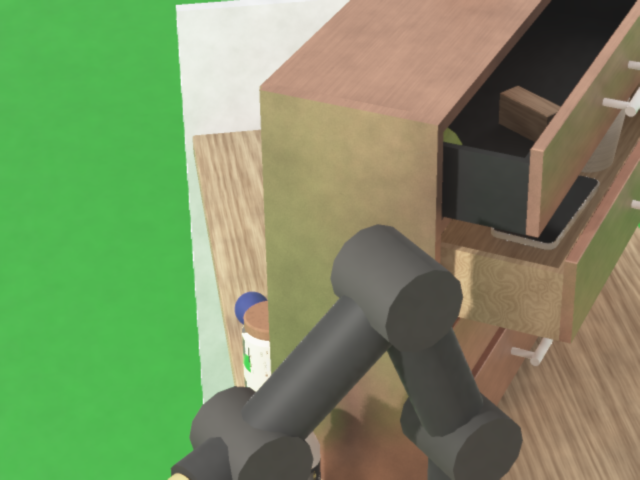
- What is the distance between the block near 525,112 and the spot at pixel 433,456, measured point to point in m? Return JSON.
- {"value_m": 0.36}
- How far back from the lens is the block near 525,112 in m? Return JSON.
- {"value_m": 1.70}
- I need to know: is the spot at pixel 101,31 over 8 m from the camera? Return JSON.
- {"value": false}
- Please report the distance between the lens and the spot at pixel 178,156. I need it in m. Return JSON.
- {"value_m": 3.79}
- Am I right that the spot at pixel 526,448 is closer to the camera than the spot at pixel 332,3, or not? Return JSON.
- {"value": true}
